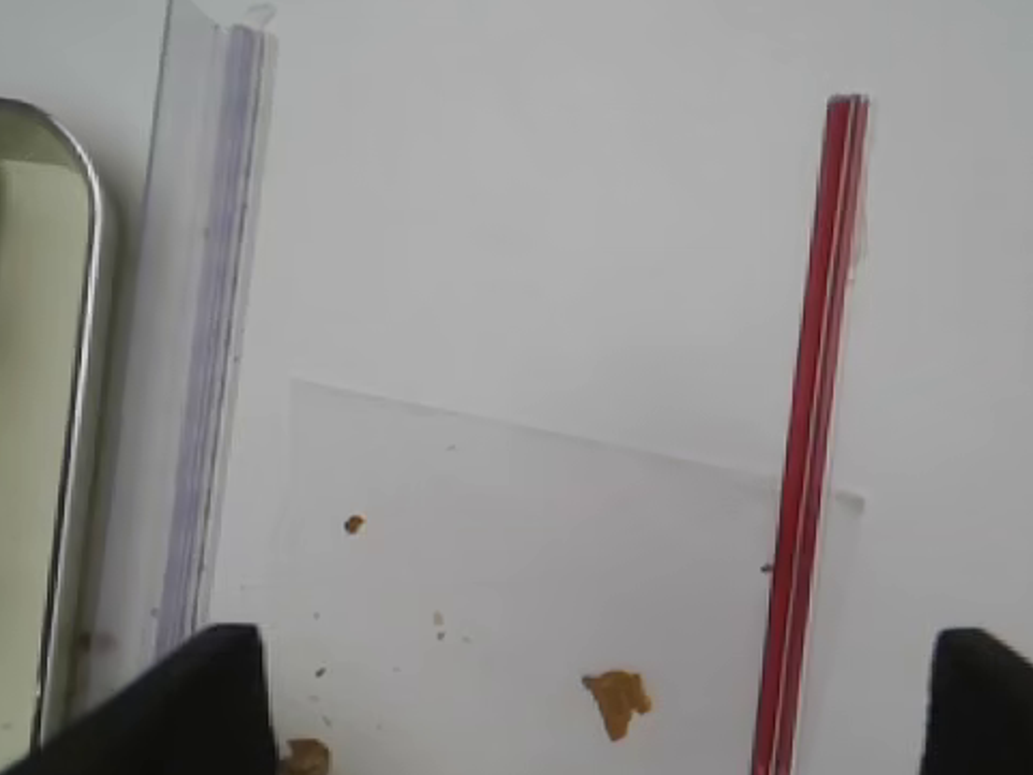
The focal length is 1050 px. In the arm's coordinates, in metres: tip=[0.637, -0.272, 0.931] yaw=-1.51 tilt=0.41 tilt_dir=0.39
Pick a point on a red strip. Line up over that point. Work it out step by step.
Red strip: pixel (845, 123)
Going straight down, the gripper lands at: (677, 547)
Error right in the image: about 0.043 m
Error up in the image: about 0.112 m
Image right, in the arm's axes = (cos(yaw), sin(yaw)) = (cos(-1.51), sin(-1.51)) = (0.061, -0.998)
Image up, in the arm's axes = (-sin(yaw), cos(yaw)) = (0.998, 0.061)
Move = error right * image right + error up * image up = 0.043 * (0.061, -0.998) + 0.112 * (0.998, 0.061) = (0.114, -0.036) m
Goal = tip + move = (0.637, -0.272) + (0.114, -0.036) = (0.751, -0.308) m
Length of the move = sqrt(0.114^2 + (-0.036)^2) = 0.120 m
Already lined up (within 0.02 m)? 0.120 >= 0.02, so no
